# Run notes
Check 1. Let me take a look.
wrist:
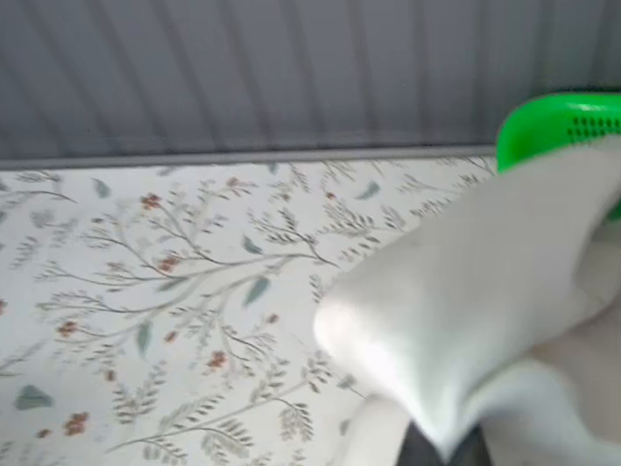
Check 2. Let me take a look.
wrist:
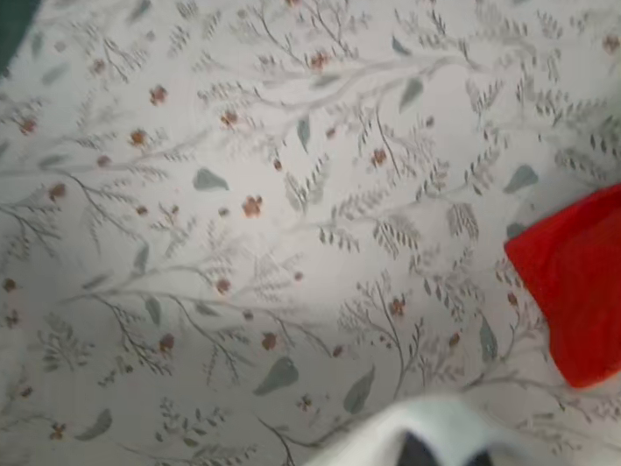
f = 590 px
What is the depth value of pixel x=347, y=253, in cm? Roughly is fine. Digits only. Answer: 47
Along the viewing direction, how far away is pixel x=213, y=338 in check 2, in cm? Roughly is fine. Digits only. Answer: 49
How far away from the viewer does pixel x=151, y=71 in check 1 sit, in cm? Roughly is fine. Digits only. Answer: 60
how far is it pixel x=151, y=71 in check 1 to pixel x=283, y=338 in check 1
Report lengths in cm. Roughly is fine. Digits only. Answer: 27
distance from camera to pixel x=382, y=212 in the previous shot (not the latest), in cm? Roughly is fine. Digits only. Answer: 59
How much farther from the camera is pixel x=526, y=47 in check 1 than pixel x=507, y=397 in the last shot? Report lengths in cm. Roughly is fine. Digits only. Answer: 9
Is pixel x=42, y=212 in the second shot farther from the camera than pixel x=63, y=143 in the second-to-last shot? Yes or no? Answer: No
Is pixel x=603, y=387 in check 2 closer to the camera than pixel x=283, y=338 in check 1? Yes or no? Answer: Yes
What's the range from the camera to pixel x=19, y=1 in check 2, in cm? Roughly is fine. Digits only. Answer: 61
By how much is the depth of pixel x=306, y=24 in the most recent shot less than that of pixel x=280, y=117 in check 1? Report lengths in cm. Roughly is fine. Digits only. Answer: 9
